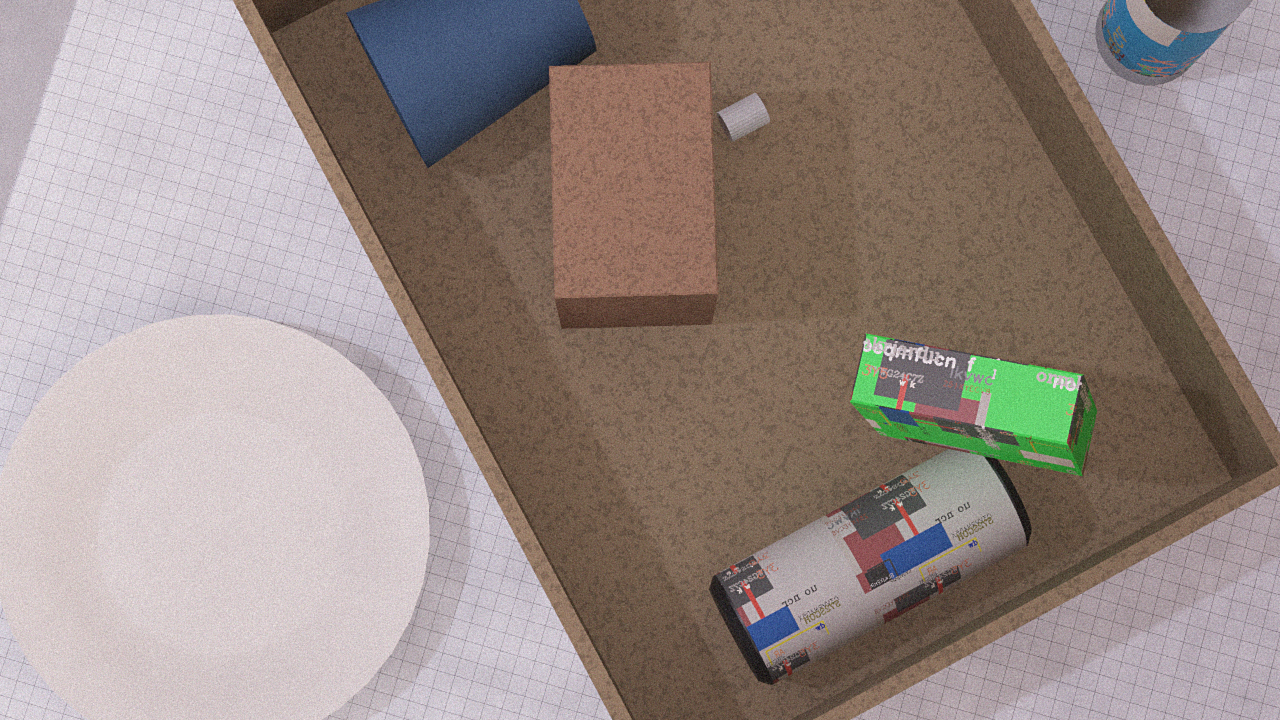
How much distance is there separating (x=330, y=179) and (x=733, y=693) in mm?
285

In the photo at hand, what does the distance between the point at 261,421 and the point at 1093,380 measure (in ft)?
1.227

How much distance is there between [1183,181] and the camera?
1002 millimetres

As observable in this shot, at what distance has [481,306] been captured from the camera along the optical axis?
99.1 centimetres

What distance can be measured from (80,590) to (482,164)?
10.27 inches

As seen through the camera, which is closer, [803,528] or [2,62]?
[803,528]

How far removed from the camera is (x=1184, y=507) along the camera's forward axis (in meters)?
0.963

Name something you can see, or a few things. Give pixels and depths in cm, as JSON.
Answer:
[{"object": "can", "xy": [870, 561], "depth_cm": 92.4}, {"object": "box", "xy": [633, 195], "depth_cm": 90.8}]

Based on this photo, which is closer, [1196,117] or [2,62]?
[1196,117]

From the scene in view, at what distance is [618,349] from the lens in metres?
0.989

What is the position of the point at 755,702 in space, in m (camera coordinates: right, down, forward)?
(0.051, 0.151, 0.968)

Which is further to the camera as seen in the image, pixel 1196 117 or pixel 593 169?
pixel 1196 117

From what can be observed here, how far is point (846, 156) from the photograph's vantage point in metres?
1.001

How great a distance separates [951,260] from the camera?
994 mm

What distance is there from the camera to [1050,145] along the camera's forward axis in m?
0.988

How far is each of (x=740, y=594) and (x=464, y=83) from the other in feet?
0.810

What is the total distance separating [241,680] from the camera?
0.963m

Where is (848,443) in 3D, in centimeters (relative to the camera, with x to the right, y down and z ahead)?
(9.3, 3.7, 98.3)
